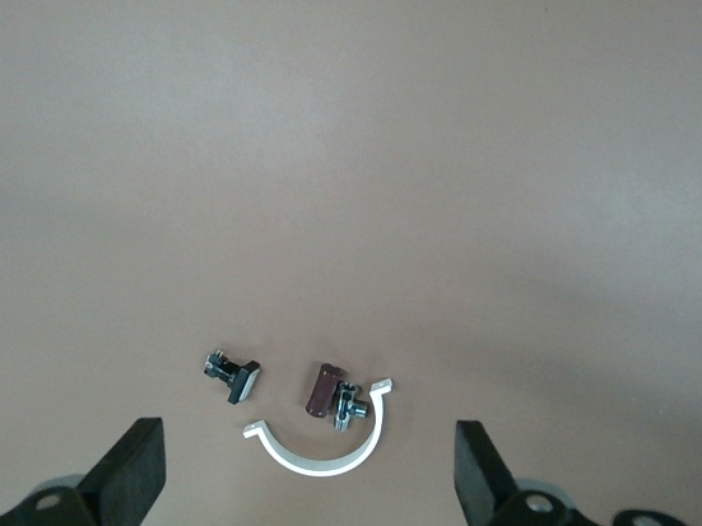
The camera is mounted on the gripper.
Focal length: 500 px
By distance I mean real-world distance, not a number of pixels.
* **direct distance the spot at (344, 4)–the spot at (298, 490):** 60.3 cm
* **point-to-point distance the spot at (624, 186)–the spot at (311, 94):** 36.9 cm
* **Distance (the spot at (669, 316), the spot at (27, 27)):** 83.4 cm
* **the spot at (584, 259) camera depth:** 57.4 cm
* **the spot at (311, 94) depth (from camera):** 56.7 cm
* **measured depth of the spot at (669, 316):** 57.7 cm
